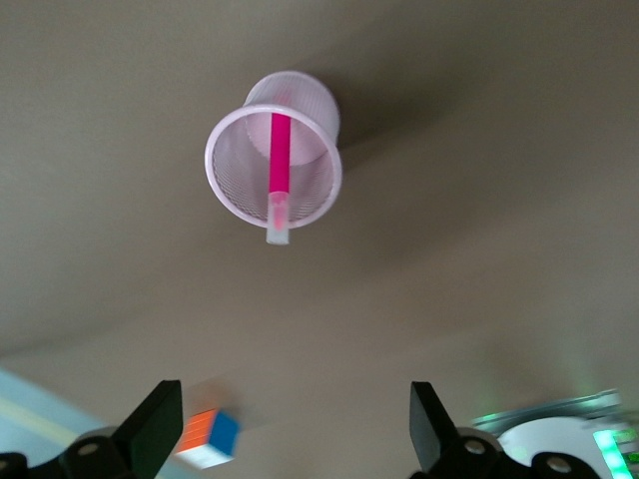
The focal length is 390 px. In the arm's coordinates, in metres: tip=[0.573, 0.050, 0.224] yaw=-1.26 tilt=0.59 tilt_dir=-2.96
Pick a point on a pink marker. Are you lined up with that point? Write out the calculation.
Pink marker: at (278, 200)
Where the gripper would land: (329, 157)
Offset right in the picture ~ -0.029 m
Offset up in the picture ~ 0.012 m, after correcting for the viewing angle (in raw pixels, the point is below the landing spot)
Picture right, in the arm's axes = (cos(yaw), sin(yaw)) = (cos(-1.26), sin(-1.26)) = (0.306, -0.952)
Picture up, in the arm's axes = (-sin(yaw), cos(yaw)) = (0.952, 0.306)
Move = offset right * picture right + offset up * picture up = -0.029 * (0.306, -0.952) + 0.012 * (0.952, 0.306) = (0.003, 0.031) m
Goal = tip + move = (0.573, 0.050) + (0.003, 0.031) = (0.576, 0.081) m
Distance to move = sqrt(0.003**2 + 0.031**2) = 0.031 m
Lined up (within 0.02 m)? 0.031 >= 0.02, so no
